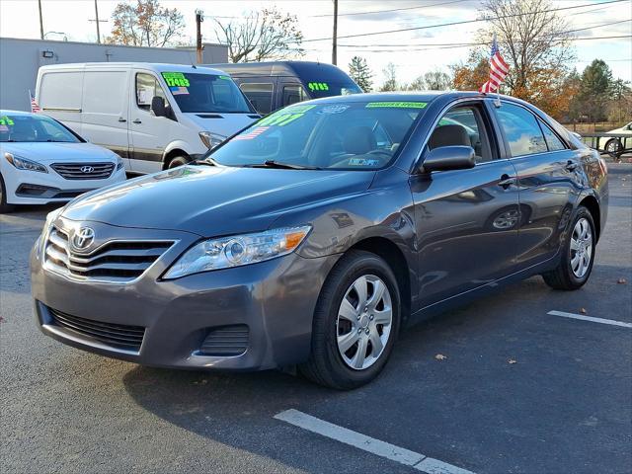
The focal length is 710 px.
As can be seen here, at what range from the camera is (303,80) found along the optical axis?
549 inches

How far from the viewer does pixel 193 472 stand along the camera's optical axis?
290 cm

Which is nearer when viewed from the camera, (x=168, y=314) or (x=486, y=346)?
(x=168, y=314)

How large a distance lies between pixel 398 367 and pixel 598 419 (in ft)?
3.70

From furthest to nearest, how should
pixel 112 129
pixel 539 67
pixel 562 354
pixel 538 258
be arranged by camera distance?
pixel 539 67, pixel 112 129, pixel 538 258, pixel 562 354

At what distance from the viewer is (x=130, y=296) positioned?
10.7 ft

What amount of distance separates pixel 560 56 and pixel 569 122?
1540cm

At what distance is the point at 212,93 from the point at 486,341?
8282 millimetres

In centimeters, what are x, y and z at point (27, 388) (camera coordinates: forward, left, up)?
(376, 154, -81)

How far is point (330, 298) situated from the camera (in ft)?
11.5

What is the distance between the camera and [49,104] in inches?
531

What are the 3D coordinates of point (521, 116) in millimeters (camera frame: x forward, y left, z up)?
(5426, -1583, 930)

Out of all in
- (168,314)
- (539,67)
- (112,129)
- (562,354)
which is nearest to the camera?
(168,314)

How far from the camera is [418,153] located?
423 centimetres

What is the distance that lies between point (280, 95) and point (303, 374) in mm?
11273

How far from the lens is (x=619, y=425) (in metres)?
3.41

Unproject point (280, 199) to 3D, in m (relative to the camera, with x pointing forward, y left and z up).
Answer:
(3.59, 0.18, 0.19)

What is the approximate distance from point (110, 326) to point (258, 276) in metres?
0.79

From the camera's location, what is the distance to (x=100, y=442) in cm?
315

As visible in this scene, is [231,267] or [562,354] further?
[562,354]

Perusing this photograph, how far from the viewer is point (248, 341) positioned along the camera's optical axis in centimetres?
329

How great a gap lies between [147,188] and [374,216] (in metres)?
1.28

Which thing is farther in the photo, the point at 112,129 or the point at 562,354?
the point at 112,129
